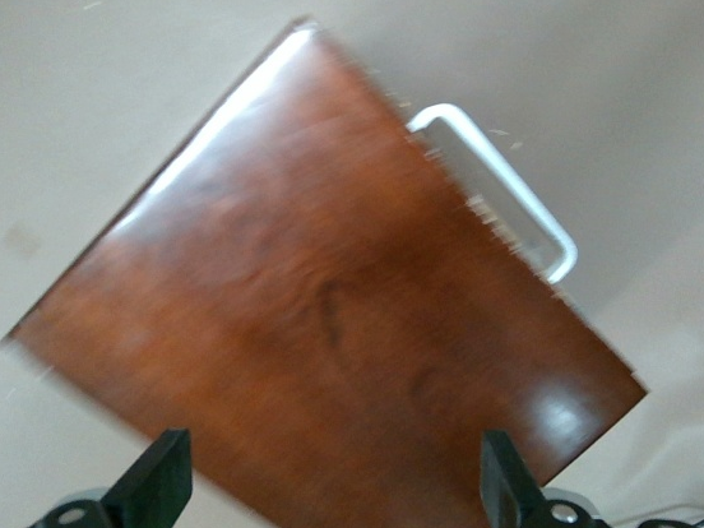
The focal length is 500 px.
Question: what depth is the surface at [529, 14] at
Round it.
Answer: about 0.46 m

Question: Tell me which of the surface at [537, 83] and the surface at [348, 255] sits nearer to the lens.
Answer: the surface at [348, 255]

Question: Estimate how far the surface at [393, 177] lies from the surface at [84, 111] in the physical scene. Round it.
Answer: about 0.33 m

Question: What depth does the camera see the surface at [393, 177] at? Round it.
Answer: about 0.29 m

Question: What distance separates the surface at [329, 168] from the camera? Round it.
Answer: about 0.28 m

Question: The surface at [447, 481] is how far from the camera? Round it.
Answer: about 0.35 m

